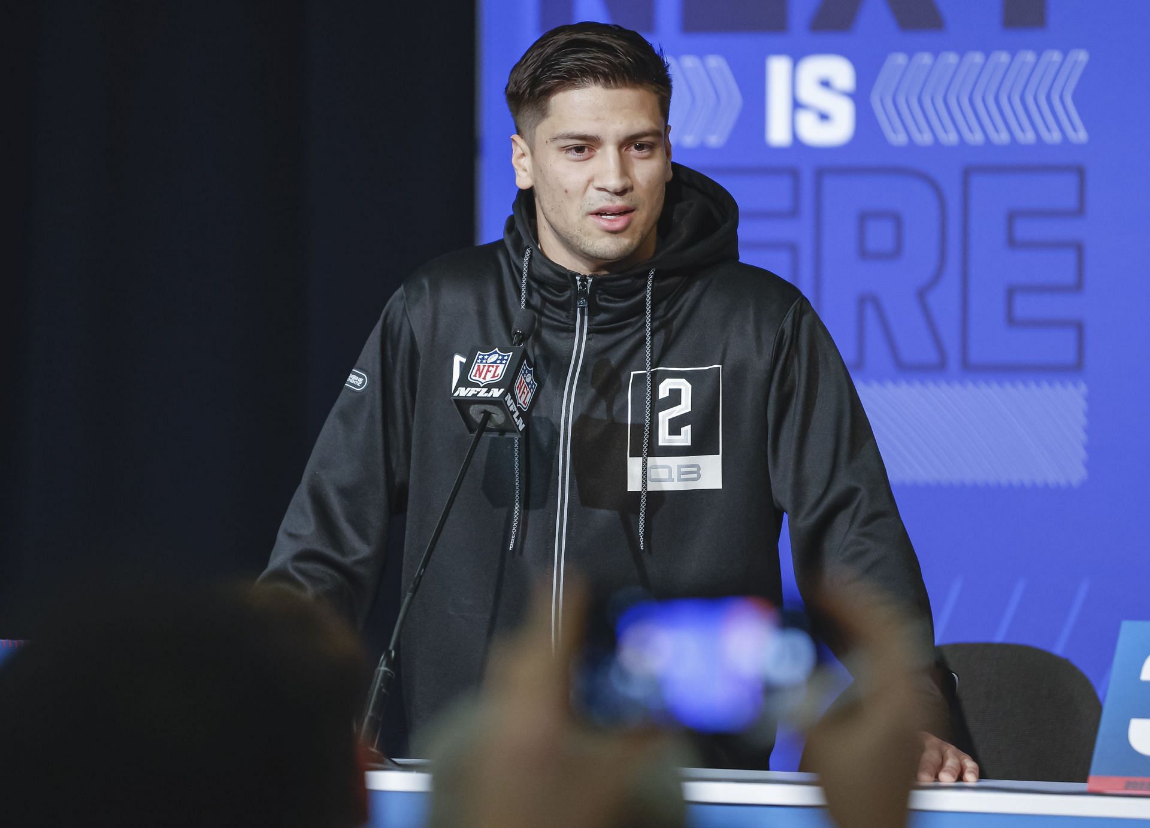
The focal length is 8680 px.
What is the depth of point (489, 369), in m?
8.74
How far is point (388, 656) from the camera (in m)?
8.55
